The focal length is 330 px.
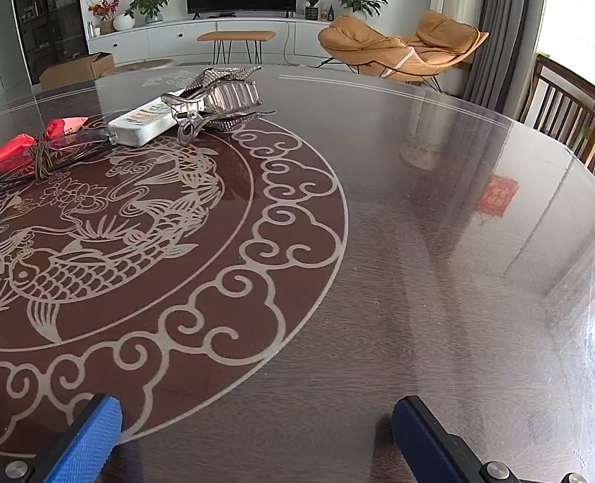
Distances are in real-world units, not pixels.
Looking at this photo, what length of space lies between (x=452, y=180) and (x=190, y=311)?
223 mm

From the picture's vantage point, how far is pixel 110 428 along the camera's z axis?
8.5cm

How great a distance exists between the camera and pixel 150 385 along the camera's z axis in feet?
0.355

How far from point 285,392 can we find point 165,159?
0.189 metres

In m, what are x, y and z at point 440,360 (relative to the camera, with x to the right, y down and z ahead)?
(0.064, 0.049, 0.130)

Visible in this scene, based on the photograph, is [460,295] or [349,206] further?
[349,206]

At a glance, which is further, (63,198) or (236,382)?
(63,198)

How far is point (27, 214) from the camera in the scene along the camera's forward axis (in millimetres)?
178

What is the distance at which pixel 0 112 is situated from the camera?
0.400 m

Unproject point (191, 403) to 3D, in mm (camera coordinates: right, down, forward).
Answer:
(-38, 58, 105)

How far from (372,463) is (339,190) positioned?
16.0 centimetres

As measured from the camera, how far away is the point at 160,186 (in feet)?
0.662

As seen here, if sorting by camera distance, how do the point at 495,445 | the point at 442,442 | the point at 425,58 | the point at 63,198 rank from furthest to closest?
the point at 425,58 → the point at 63,198 → the point at 495,445 → the point at 442,442

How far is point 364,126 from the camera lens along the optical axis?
30.2 cm

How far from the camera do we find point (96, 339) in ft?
0.389

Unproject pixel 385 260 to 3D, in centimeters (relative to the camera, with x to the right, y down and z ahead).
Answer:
(4.6, 0.9, 17.0)

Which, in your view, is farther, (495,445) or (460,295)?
(460,295)

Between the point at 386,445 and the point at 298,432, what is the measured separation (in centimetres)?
3.3

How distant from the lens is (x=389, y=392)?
117 mm

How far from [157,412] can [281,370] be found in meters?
0.050

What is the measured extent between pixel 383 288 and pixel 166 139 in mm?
208

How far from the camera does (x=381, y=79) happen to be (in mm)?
461

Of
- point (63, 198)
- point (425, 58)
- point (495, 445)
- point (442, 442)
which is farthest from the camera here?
point (425, 58)
